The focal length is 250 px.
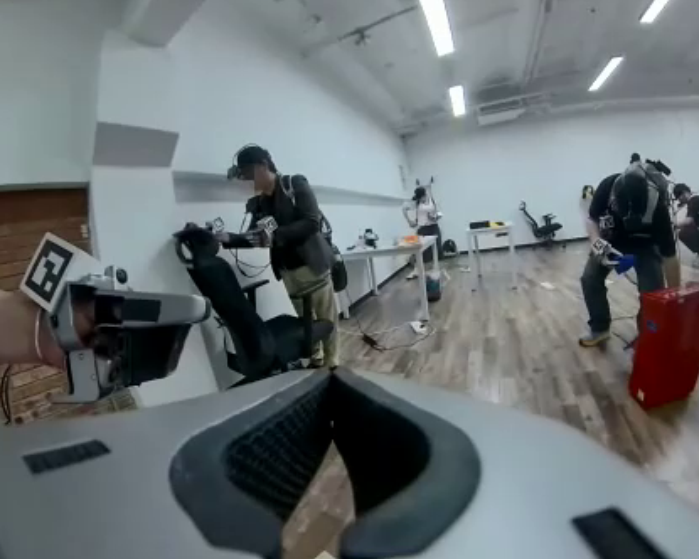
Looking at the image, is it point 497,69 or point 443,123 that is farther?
point 443,123

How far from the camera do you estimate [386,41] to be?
238.6cm

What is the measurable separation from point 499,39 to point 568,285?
11.536 ft

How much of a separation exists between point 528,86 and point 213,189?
5866mm

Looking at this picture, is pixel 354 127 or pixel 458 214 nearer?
pixel 354 127

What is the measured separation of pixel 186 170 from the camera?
125.5cm

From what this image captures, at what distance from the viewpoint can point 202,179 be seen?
140.4 cm

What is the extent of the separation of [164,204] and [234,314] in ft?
2.218

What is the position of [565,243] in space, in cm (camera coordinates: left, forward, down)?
(-467.1, 458.8, -63.5)

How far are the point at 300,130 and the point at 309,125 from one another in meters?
0.205

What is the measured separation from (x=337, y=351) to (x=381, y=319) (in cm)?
111.8

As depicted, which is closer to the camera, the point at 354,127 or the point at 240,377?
the point at 240,377

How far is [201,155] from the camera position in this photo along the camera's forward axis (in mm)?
1348

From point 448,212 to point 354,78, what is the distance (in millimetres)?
3691

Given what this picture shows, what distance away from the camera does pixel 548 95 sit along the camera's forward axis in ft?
11.694

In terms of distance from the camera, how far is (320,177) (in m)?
2.536

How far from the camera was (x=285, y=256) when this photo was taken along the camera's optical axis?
1.433 m

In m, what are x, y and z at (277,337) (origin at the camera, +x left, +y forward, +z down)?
(0.407, 1.415, 0.336)

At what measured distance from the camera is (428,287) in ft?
9.811

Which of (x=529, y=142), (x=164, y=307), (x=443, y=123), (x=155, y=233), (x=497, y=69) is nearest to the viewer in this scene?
(x=164, y=307)

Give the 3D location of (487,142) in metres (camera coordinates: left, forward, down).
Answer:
(-3.115, 4.762, -2.938)

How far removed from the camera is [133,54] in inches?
26.67

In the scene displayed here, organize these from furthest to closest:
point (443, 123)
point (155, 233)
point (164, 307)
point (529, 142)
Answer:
point (443, 123) → point (529, 142) → point (155, 233) → point (164, 307)
